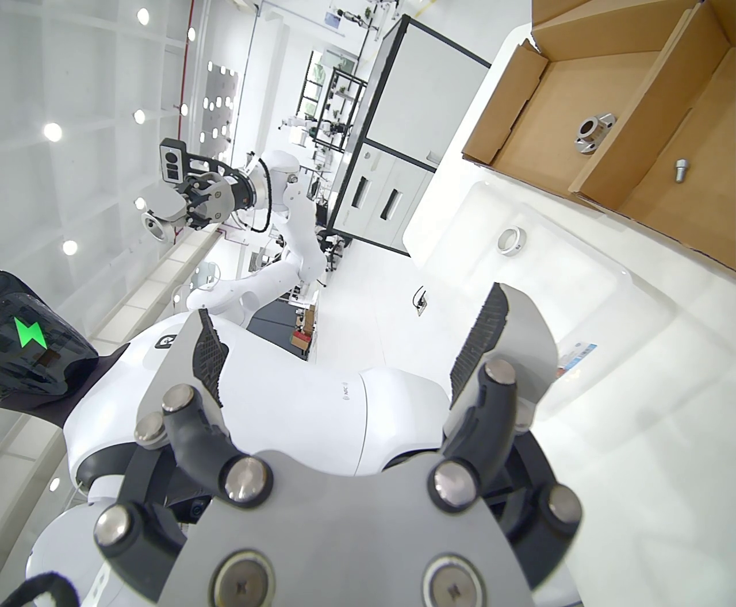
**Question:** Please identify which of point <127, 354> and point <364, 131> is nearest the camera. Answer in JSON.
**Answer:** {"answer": "point <127, 354>"}

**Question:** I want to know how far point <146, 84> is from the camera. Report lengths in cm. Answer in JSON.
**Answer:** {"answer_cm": 482.3}

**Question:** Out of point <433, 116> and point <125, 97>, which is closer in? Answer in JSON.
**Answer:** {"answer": "point <433, 116>"}

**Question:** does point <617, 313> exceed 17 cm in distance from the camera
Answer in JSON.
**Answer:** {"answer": true}

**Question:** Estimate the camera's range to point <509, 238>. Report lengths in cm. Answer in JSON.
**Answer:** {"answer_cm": 45.6}

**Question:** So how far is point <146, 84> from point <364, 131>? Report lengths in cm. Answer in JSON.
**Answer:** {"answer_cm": 630.2}

